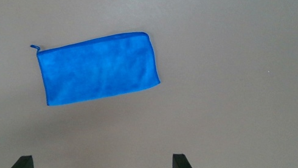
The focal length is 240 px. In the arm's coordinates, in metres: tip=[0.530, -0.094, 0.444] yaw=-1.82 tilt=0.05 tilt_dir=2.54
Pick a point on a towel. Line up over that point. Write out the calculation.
Towel: pixel (98, 68)
Going straight down, the gripper lands at: (115, 69)
Offset right in the image ≈ -0.045 m
Offset up in the image ≈ 0.002 m
Image right, in the arm's axes = (cos(yaw), sin(yaw)) = (cos(-1.82), sin(-1.82)) = (-0.247, -0.969)
Image up, in the arm's axes = (-sin(yaw), cos(yaw)) = (0.969, -0.247)
Move = offset right * image right + offset up * image up = -0.045 * (-0.247, -0.969) + 0.002 * (0.969, -0.247) = (0.013, 0.043) m
Target = tip + move = (0.530, -0.094) + (0.013, 0.043) = (0.543, -0.051) m
Distance to move = sqrt(0.013^2 + 0.043^2) = 0.045 m
Lined up to begin with (within 0.02 m)? 0.045 >= 0.02, so no
